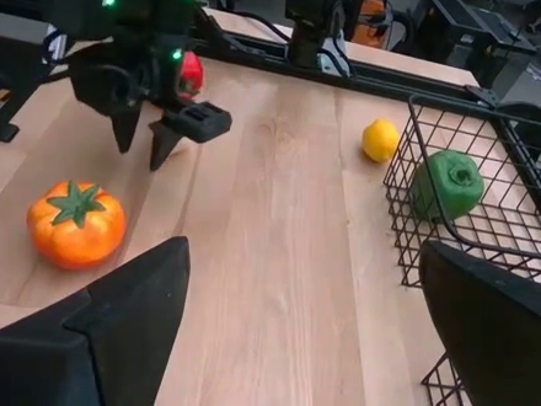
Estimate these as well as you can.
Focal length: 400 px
<question>Is the green pepper on the gripper's right or left side? Reply in plain English.</question>
<answer>To center on the green pepper, the arm must translate right.</answer>
<question>How far is it, along the gripper's heading, from the fingertips to the green pepper? Reply in plain English.</question>
<answer>The axial distance from the jaws to the green pepper is 358 mm.</answer>
